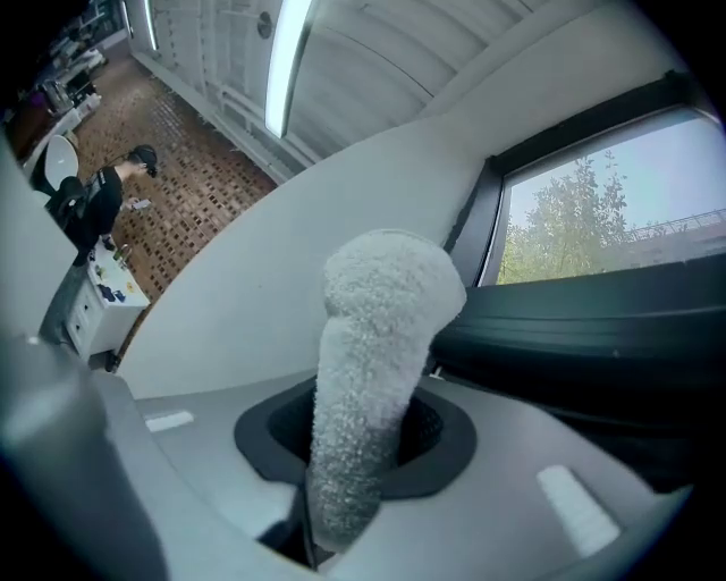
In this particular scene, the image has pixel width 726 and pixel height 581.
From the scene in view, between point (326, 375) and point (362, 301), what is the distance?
0.038m

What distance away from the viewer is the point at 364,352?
0.071m

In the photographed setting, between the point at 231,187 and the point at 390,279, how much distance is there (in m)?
1.990

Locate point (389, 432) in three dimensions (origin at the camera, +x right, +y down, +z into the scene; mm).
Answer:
(12, 69, 66)

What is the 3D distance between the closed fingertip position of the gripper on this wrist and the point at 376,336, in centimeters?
4.9

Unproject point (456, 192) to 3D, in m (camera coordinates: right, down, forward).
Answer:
(0.196, -0.200, 0.309)

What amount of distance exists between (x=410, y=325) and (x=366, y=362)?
0.082 ft

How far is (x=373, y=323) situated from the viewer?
0.073 m

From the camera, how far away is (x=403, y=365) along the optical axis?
0.072 meters

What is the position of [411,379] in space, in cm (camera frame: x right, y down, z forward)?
(2.2, 4.3, 7.2)

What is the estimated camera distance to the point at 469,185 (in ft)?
1.086

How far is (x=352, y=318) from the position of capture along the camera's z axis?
0.247 feet

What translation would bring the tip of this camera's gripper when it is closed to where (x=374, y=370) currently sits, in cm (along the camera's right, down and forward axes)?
(1.2, -1.7, -3.7)

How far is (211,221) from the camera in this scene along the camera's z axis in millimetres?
1204

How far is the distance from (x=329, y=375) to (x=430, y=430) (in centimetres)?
5.2

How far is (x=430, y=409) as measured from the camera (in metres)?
0.061

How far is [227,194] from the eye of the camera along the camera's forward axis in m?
1.257

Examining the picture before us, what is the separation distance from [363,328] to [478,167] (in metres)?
0.575

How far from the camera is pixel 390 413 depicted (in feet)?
0.220

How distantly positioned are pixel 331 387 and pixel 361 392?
0.045 feet
